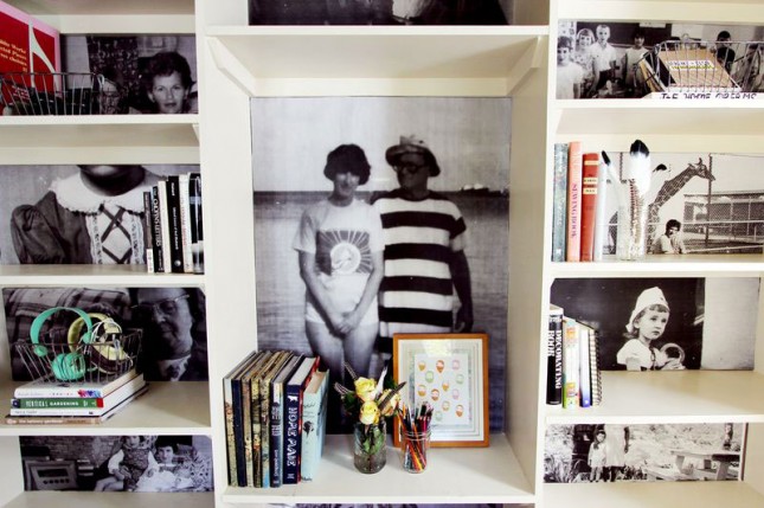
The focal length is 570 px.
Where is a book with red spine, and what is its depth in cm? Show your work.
Location: (573, 200)
Endpoints: (573, 261), (575, 141)
Apparent size = sqrt((575 - 573)^2 + (261 - 141)^2) = 120 px
Physical size: about 23.6 cm
Distance from the camera = focal length * physical size / apparent size = 570 * 23.6 / 120 = 112.1 cm
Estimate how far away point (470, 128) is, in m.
1.343
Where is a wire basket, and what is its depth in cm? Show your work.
Location: (81, 357)
Endpoints: (21, 360), (140, 352)
Apparent size = sqrt((140 - 21)^2 + (360 - 352)^2) = 119 px
Physical size: about 25.8 cm
Distance from the camera = focal length * physical size / apparent size = 570 * 25.8 / 119 = 123.6 cm
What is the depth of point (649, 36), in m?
1.319
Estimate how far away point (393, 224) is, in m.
1.363
